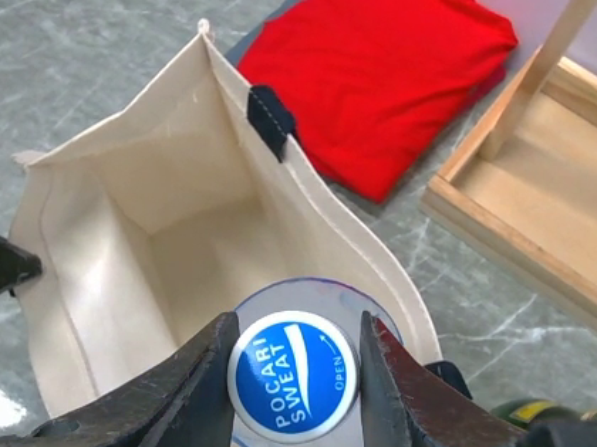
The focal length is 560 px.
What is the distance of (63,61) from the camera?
26.27 inches

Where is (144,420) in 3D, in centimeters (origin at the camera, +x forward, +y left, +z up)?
(7.7, 2.1, -2.7)

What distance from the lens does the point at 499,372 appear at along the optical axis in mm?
530

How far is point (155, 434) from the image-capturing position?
0.075m

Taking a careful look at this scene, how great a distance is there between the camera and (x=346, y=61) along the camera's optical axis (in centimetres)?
61.1

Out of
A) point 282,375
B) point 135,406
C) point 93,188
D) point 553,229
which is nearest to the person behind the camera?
point 135,406

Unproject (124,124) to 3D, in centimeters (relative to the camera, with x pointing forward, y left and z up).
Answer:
(36.2, 11.0, 6.3)

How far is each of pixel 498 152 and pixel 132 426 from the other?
0.611 metres

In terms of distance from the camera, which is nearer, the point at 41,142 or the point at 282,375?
the point at 282,375

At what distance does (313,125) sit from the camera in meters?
0.588

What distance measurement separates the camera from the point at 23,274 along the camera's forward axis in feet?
1.138

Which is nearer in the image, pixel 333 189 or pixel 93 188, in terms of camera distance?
pixel 93 188

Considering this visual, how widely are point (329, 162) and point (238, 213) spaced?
10.8 centimetres

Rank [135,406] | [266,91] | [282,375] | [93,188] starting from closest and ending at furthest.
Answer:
[135,406] < [282,375] < [266,91] < [93,188]

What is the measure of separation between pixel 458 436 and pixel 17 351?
549 millimetres

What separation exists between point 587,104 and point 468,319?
29.3cm

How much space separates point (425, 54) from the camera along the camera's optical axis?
0.617 meters

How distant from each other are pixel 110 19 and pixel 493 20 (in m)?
0.454

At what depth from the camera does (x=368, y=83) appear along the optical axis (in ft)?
1.971

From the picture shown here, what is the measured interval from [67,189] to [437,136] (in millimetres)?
413

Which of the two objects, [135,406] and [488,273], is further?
[488,273]

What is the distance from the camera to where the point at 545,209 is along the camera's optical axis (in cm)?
59.6

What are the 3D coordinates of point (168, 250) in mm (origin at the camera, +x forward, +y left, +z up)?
(566, 130, -28)
